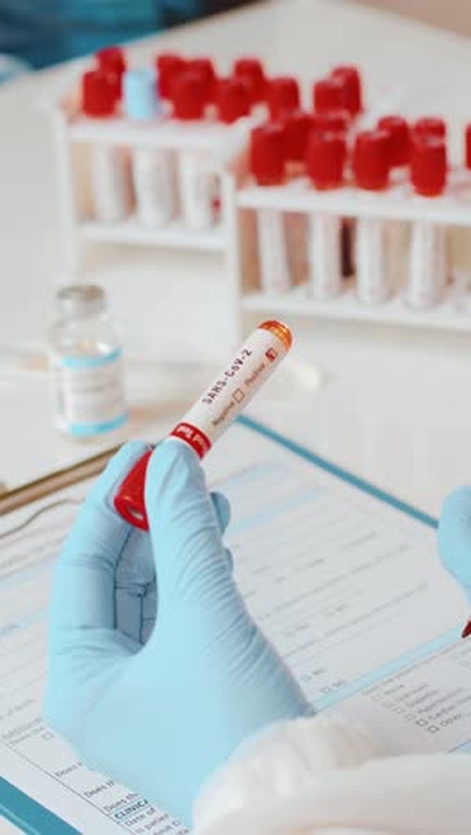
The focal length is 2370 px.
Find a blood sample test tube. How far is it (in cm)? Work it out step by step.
Location: (213, 409)
Endpoints: (120, 514), (286, 327)
Size in the image = sqrt((286 - 120)^2 + (514 - 327)^2) = 250 px
Actual size: about 8.3 cm
Depth = focal length * actual size / size in the image = 2370 * 8.3 / 250 = 78.7 cm
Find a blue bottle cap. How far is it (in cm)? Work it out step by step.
Location: (141, 95)
Endpoints: (138, 70), (143, 120)
Size in the image = sqrt((143 - 138)^2 + (120 - 70)^2) = 50 px
Actual size: about 2.3 cm
Depth = focal length * actual size / size in the image = 2370 * 2.3 / 50 = 109.0 cm
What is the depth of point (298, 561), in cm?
89.7
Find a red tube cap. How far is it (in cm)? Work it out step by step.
Location: (134, 495)
Endpoints: (131, 523), (148, 450)
Size in the image = sqrt((148 - 131)^2 + (523 - 450)^2) = 75 px
Actual size: about 2.5 cm
Depth = focal length * actual size / size in the image = 2370 * 2.5 / 75 = 79.0 cm
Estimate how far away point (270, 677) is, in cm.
73.5
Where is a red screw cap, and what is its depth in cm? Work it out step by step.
Location: (371, 159)
Endpoints: (371, 131), (371, 190)
Size in the image = 190 - 131 = 59 px
Actual size: about 2.5 cm
Depth = focal length * actual size / size in the image = 2370 * 2.5 / 59 = 100.4 cm
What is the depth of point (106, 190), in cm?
111.1
